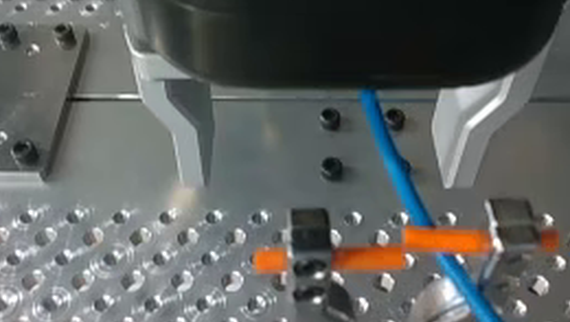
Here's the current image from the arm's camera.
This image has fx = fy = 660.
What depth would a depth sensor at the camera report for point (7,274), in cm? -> The distance from the camera to point (7,274) comes out to 27.2cm.
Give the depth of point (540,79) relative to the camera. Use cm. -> The picture puts point (540,79) at a depth of 33.5cm.
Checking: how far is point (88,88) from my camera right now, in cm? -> The camera is separated from point (88,88) by 33.5cm.
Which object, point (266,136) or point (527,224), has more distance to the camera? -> Of point (266,136) and point (527,224), the camera is farther from point (266,136).
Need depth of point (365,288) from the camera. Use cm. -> Point (365,288) lies at roughly 26.5cm from the camera.
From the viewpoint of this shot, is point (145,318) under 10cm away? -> no
